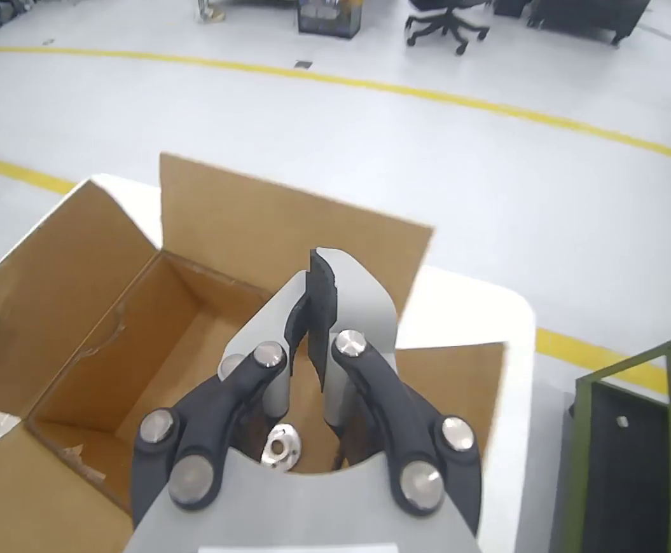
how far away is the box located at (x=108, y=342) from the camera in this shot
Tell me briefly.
From where the picture was taken, the box located at (x=108, y=342) is about 34.0 cm away.
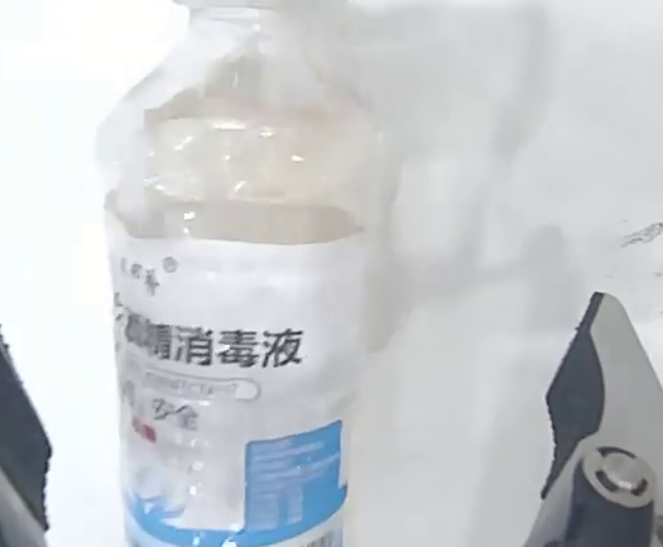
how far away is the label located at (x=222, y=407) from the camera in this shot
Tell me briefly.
From where the picture was taken, the label located at (x=222, y=407) is about 11.4 cm away.
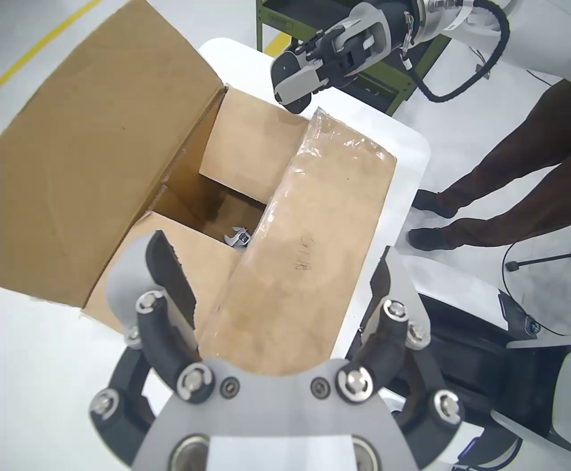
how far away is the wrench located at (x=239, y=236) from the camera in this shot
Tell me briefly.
From where the picture was taken, the wrench located at (x=239, y=236) is about 37.1 cm away.
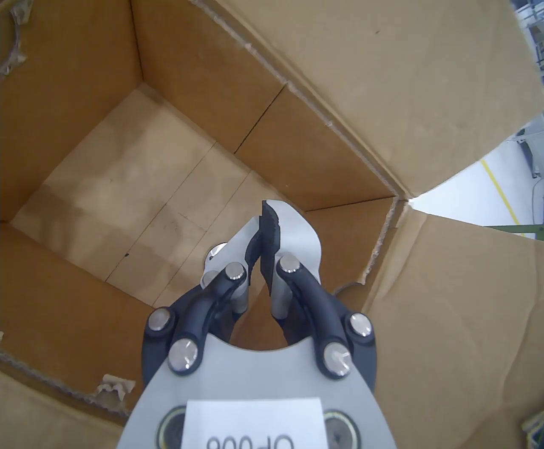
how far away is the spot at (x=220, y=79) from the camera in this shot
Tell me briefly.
From where the picture was taken, the spot at (x=220, y=79) is about 18.0 cm away.
